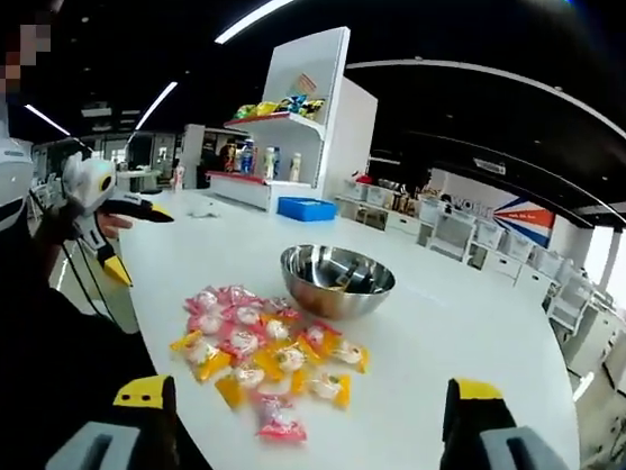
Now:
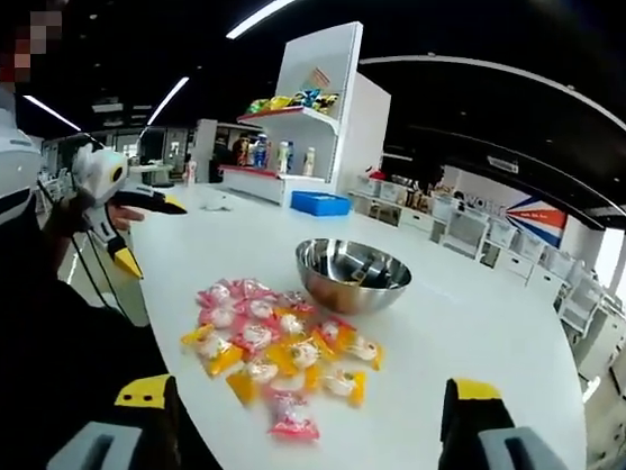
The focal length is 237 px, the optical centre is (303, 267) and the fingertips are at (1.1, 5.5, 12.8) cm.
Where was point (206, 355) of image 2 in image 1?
[194, 362]
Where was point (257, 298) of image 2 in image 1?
[244, 305]
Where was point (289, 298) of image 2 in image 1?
[275, 304]
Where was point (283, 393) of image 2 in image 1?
[269, 397]
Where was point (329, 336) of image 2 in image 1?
[315, 341]
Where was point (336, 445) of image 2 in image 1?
[323, 447]
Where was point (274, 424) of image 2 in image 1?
[262, 427]
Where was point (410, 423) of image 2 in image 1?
[397, 424]
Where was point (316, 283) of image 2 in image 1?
[301, 290]
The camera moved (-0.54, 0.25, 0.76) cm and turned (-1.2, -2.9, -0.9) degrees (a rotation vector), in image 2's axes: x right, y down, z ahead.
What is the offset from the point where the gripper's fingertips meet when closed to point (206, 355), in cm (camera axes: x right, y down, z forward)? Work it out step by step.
In image 1: (194, 362)
Lens distortion: too large to triangulate
Depth by eye ≈ 25.2 cm
Right of the camera ≈ -11.7 cm
Down from the camera ≈ 10.6 cm
From the fingertips = (right, down, depth) - fingertips = (-11.7, 10.6, 25.2) - (1.1, 5.5, 12.8) = (-12.8, 5.1, 12.4) cm
Between the fingers? no
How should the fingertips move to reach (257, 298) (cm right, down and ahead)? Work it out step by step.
In image 1: (244, 305)
Lens distortion: small
Without the rotation = (244, 305) rotated by (1.2, 2.9, 0.9) degrees = (256, 299)
Parallax in x = 256 - 257 = -1 px, too small to triangulate
Depth by eye ≈ 37.5 cm
Right of the camera ≈ -7.4 cm
Down from the camera ≈ 5.0 cm
From the fingertips = (right, down, depth) - fingertips = (-7.4, 5.0, 37.5) - (1.1, 5.5, 12.8) = (-8.5, -0.5, 24.7) cm
Between the fingers? no
